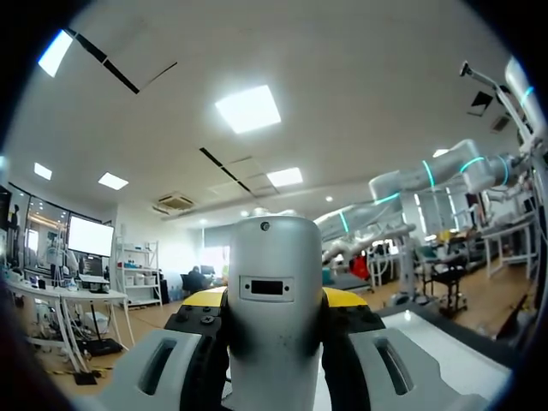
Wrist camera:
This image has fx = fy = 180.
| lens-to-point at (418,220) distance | 4.23 m |
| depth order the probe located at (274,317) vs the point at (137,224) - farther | the point at (137,224) |
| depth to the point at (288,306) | 0.08 m |
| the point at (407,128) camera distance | 2.08 m |
